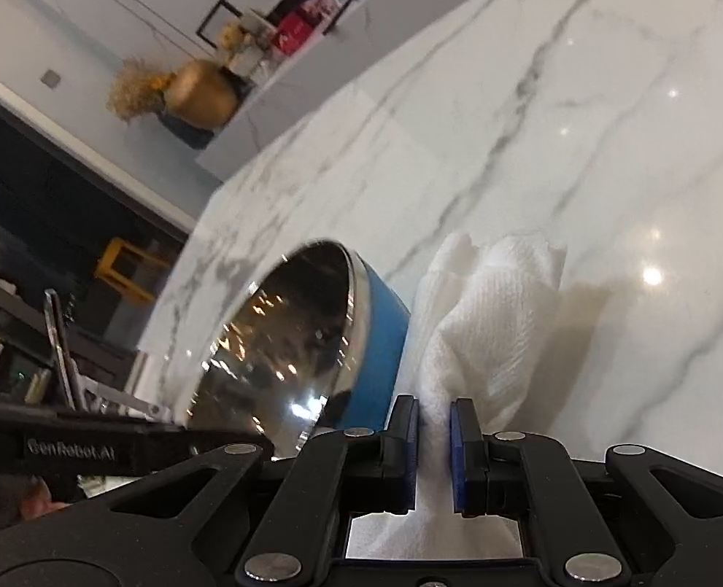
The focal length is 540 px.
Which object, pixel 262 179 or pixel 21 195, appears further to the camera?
pixel 21 195

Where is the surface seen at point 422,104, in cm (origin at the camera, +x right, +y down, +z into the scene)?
(5.9, -19.6, 53.5)

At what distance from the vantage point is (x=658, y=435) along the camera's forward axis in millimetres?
180

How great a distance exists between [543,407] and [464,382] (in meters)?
0.11

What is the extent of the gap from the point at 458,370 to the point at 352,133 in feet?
1.86

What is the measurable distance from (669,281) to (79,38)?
4.43m

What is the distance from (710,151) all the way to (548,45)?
0.738ft

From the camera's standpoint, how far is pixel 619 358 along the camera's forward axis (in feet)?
0.70

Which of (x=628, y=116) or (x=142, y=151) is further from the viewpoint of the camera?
(x=142, y=151)

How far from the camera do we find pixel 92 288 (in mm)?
3773

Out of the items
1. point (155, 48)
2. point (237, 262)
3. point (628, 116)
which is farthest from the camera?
point (155, 48)

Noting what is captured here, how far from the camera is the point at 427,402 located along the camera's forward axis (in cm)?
13.7

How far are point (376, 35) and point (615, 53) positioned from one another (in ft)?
6.73

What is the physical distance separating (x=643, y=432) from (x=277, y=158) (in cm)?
83.6

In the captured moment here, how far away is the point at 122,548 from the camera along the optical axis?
0.195ft

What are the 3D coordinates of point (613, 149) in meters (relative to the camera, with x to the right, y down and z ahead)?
(0.143, -0.084, 0.279)

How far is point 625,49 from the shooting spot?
31.2cm

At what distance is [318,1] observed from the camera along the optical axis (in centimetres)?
253.1

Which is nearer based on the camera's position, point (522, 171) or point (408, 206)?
point (522, 171)

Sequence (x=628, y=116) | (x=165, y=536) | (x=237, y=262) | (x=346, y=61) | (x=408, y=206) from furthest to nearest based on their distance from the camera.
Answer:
(x=346, y=61)
(x=237, y=262)
(x=408, y=206)
(x=628, y=116)
(x=165, y=536)

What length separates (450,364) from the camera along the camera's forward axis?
0.14 metres

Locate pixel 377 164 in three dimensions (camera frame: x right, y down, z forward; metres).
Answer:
(0.015, -0.133, 0.549)

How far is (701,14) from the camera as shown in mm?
264
